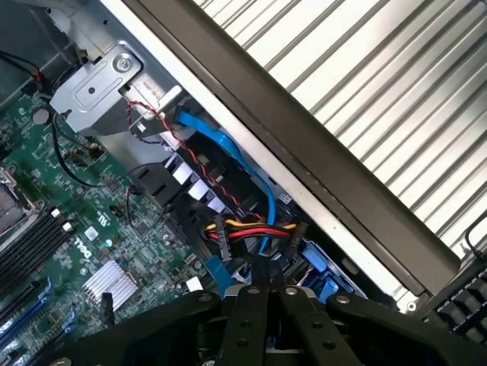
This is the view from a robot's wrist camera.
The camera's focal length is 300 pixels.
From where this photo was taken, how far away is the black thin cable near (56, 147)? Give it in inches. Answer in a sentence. From the viewpoint of this photo, the black thin cable near (56, 147) is 13.0 inches away.
